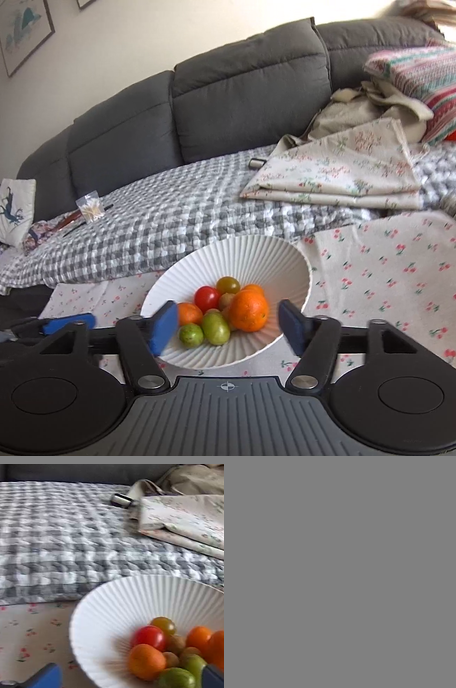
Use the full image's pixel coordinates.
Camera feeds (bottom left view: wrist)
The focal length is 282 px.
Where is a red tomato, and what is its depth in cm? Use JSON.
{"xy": [149, 637], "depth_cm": 28.8}
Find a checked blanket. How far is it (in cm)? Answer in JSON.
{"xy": [3, 545], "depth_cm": 37.1}
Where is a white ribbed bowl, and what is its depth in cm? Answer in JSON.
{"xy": [120, 605], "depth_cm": 34.0}
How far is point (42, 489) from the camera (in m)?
0.661
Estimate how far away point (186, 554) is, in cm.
43.5
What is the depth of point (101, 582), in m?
0.380
